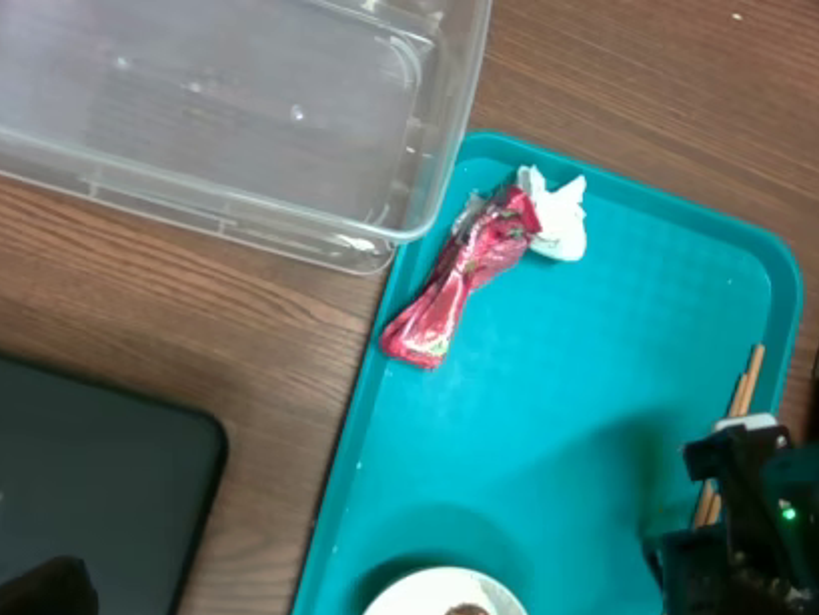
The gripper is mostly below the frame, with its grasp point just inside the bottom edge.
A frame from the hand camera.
Operator: Work out how far the gripper fingertips are from the tray located at (511, 477).
Robot: 37.8 cm
Operator: L/R offset to the wrapper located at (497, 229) from the tips?
Robot: 5.8 cm to the right
Operator: how much further does the gripper need to advance to be level with the wrapper
Robot: 34.6 cm
